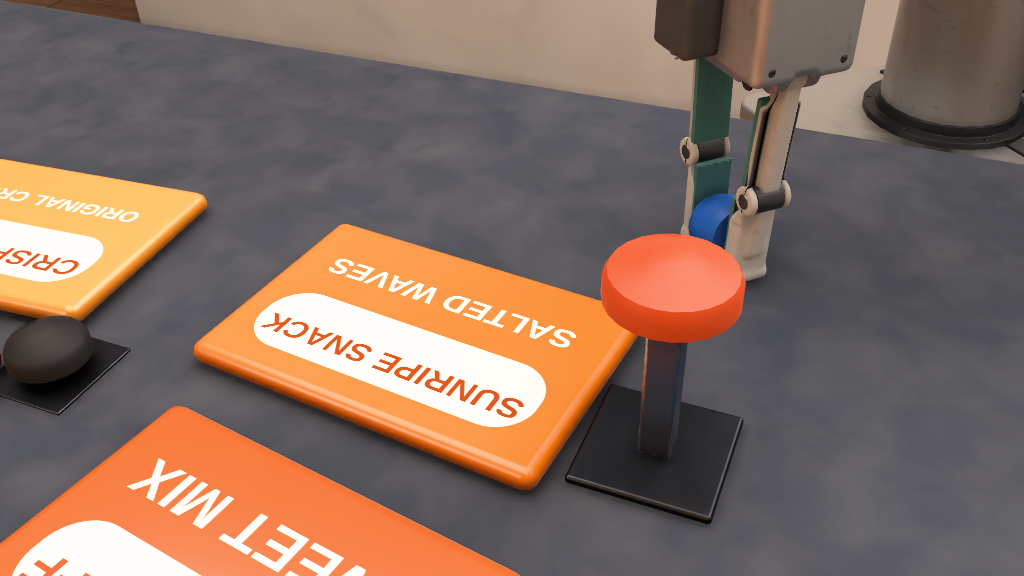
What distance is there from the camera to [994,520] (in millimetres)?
437

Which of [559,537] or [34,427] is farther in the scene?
[34,427]

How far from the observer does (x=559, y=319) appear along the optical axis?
0.536 metres

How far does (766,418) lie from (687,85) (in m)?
1.999

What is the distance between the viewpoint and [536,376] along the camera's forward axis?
0.499 m

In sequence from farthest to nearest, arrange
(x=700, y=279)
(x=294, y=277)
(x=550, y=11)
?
(x=550, y=11) → (x=294, y=277) → (x=700, y=279)

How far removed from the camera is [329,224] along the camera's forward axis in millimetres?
643

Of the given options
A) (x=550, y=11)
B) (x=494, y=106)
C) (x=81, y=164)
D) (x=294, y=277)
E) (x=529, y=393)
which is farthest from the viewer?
(x=550, y=11)

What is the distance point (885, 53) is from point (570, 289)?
1.840 metres

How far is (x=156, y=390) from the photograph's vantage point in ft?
1.700

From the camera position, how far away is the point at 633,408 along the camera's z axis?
0.492 m

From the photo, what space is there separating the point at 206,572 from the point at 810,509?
26.6 centimetres

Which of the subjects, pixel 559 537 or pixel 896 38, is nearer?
pixel 559 537

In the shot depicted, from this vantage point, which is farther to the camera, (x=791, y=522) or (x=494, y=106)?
(x=494, y=106)

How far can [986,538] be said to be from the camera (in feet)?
1.409

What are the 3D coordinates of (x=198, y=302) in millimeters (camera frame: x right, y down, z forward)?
(-186, 9, 579)

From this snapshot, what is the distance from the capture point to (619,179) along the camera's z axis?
681 mm

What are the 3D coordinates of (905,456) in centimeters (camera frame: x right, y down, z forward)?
(18.9, 8.1, 46.9)

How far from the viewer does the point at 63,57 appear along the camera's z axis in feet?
2.857

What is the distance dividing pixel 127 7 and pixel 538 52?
1460 millimetres

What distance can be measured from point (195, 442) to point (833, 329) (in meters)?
0.344

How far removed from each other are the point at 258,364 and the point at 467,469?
5.06 inches

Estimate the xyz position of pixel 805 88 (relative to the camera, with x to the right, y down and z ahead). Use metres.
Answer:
(0.388, -0.263, 1.291)
